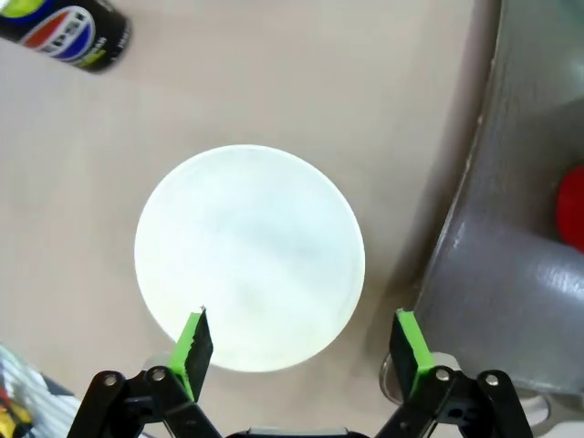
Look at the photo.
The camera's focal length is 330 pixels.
Is the desk at pixel (274,81) nearer the camera than the small white bowl at pixel (249,257), or is it the reverse?
a. the small white bowl
b. the desk
a.

For this image, determine the depth of the spot at pixel (443,115).
a. 0.184 m
b. 0.267 m
c. 0.386 m
a.

what depth is the spot at pixel (352,422) at
a. 0.118 m
b. 0.393 m
c. 0.216 m
c.

